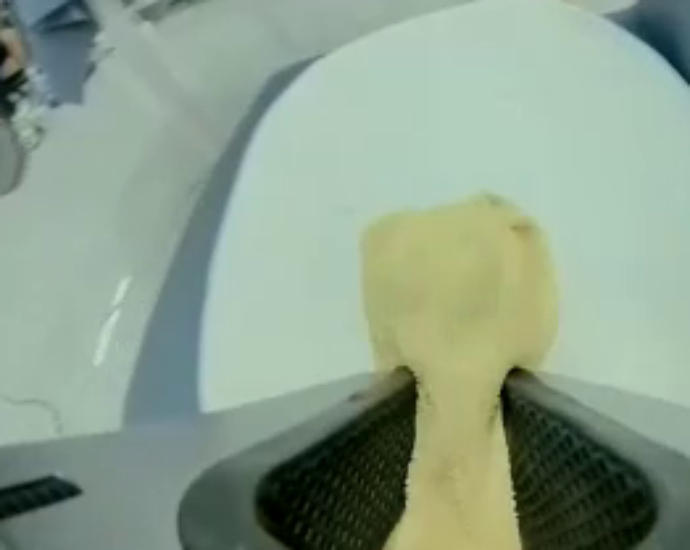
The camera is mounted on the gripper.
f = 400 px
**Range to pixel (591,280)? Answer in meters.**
0.149 m

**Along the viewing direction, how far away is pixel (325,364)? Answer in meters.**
0.196 m

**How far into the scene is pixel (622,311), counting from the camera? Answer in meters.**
0.137 m

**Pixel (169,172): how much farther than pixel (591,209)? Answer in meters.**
1.089 m

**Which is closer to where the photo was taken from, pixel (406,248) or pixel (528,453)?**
pixel (528,453)

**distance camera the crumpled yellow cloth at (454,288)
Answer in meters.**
0.110 m

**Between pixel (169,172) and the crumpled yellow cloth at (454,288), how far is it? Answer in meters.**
1.323 m

